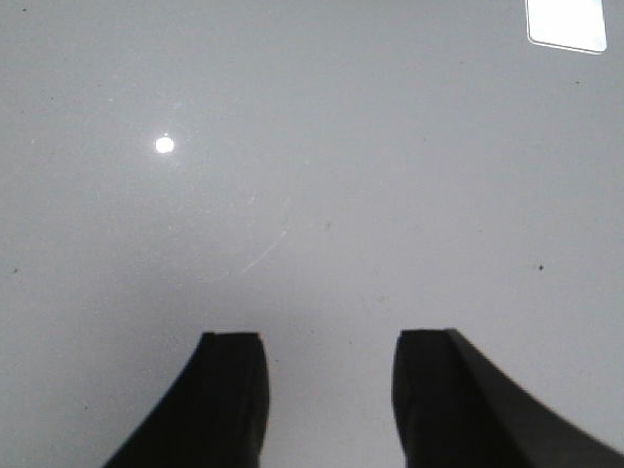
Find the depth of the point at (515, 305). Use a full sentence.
The camera sees the point at (515, 305) at a depth of 354 mm.

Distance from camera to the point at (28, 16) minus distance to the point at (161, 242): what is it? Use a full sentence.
The distance from the camera to the point at (28, 16) minus the distance to the point at (161, 242) comes out to 61 mm.

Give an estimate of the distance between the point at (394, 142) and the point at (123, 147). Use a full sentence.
The 3D distance between the point at (394, 142) and the point at (123, 147) comes to 196 mm.

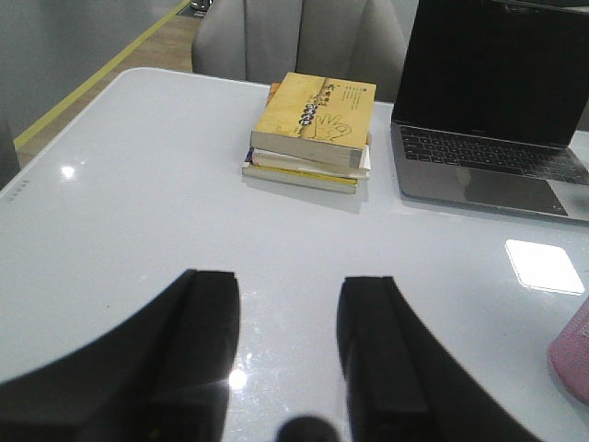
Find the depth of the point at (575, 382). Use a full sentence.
The camera sees the point at (575, 382) at a depth of 395 mm.

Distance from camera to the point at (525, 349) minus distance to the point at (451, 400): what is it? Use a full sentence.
The distance from the camera to the point at (525, 349) minus the distance to the point at (451, 400) comes out to 361 mm.

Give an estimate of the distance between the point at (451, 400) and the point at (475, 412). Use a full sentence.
The 3D distance between the point at (451, 400) and the point at (475, 412) comes to 4 mm.

